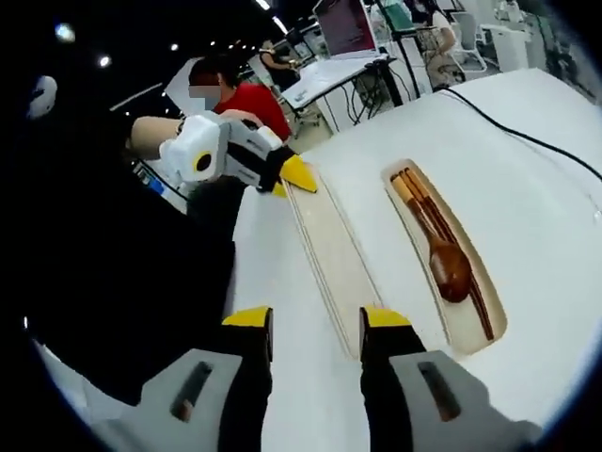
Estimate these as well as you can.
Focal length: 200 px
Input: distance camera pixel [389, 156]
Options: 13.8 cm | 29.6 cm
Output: 29.6 cm
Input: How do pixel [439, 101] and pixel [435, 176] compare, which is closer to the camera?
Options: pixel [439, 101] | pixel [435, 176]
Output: pixel [435, 176]
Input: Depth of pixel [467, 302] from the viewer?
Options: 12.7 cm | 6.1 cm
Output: 12.7 cm
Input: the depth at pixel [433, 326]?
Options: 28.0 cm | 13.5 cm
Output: 13.5 cm
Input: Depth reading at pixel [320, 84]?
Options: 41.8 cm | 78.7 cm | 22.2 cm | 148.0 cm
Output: 41.8 cm
